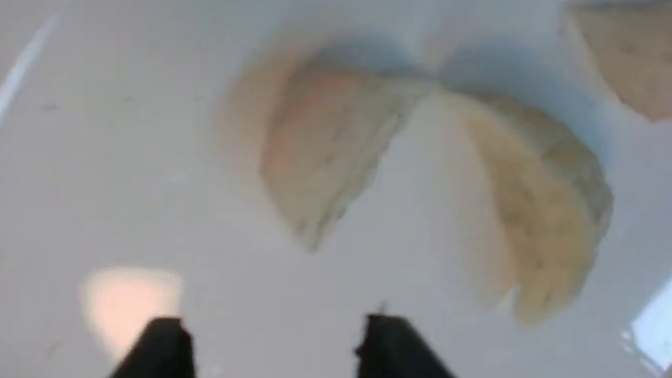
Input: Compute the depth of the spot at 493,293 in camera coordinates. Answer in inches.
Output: 8.4 inches
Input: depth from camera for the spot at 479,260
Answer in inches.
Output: 8.2 inches
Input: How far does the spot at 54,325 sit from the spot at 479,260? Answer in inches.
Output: 3.8 inches
